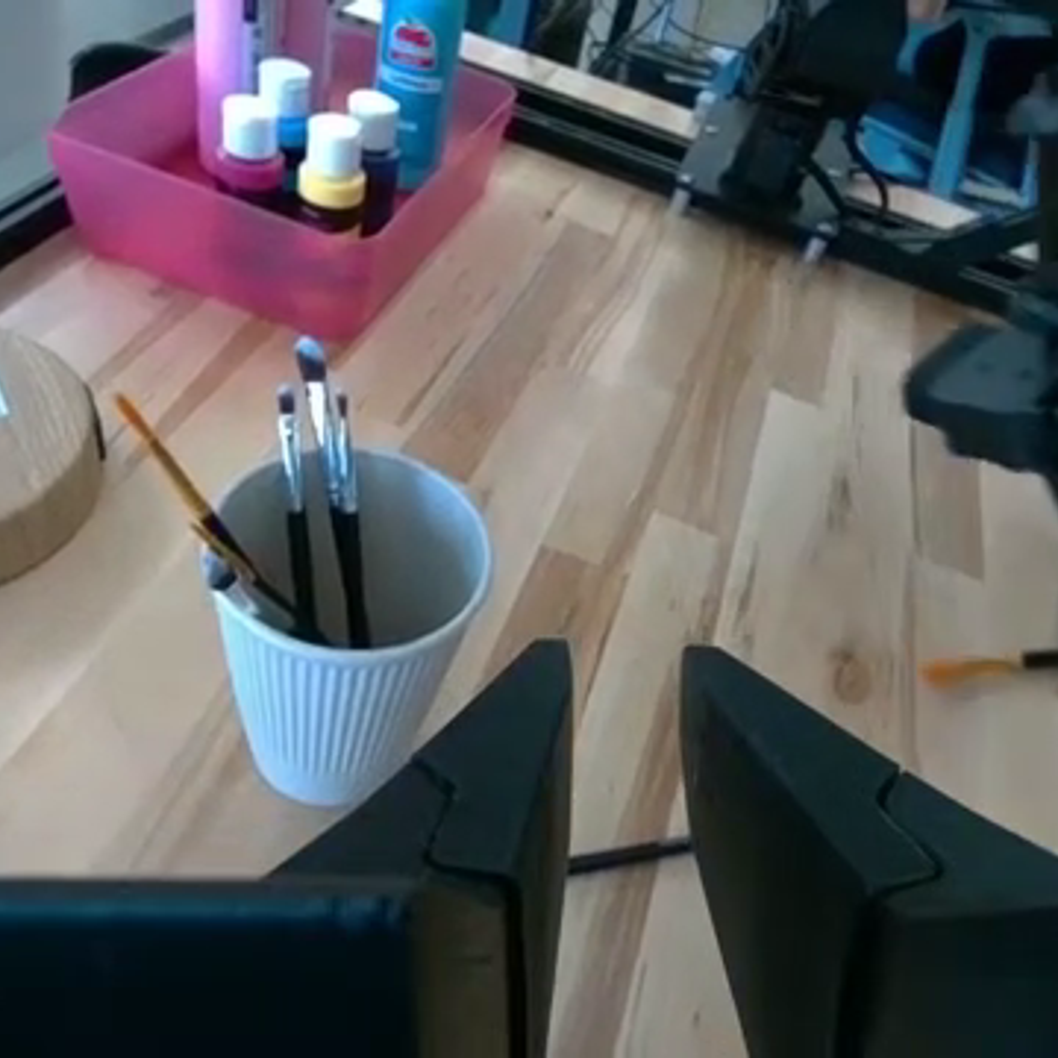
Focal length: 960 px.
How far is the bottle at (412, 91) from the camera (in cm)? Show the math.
Real size ≈ 4.5 cm
Edge pixels: (378, 87), (451, 97)
Size in the image = √((451 - 378)² + (97 - 87)²) = 74 px
Distance from the camera = focal length × real size / size in the image = 960 × 4.5 / 74 = 58.4 cm
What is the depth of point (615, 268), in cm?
63.7
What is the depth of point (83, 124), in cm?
50.8
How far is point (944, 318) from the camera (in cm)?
69.3
